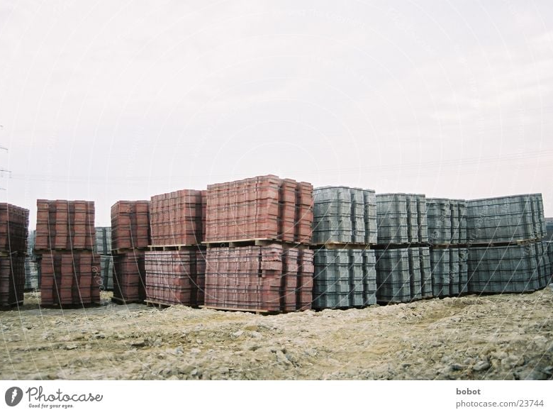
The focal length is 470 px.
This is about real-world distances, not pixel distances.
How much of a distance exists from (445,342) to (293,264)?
17.5 ft

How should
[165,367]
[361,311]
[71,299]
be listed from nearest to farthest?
1. [165,367]
2. [361,311]
3. [71,299]

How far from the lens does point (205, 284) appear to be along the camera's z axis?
13015mm

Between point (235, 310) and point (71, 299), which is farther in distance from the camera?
point (71, 299)

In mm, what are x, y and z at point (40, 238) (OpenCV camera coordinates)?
(-7480, 990, 14990)

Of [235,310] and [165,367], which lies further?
[235,310]

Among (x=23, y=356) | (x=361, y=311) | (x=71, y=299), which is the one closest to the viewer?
(x=23, y=356)

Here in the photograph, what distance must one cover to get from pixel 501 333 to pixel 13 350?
8091mm

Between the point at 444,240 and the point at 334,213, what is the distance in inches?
221

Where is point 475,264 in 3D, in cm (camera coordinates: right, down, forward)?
(720, 208, 1717)

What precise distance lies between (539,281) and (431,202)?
4.77m

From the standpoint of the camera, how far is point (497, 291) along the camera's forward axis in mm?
16394

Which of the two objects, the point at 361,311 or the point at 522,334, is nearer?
the point at 522,334

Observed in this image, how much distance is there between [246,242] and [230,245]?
0.44 m

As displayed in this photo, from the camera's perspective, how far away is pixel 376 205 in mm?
15038

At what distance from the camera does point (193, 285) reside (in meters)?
14.0

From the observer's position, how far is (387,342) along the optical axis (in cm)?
818

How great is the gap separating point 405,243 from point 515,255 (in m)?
4.24

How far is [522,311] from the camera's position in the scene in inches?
405

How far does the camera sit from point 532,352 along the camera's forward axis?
593cm

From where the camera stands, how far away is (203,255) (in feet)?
46.2

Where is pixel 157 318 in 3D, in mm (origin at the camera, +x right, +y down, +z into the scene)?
(-2802, 2627, 11159)

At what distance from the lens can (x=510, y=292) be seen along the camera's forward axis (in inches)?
637
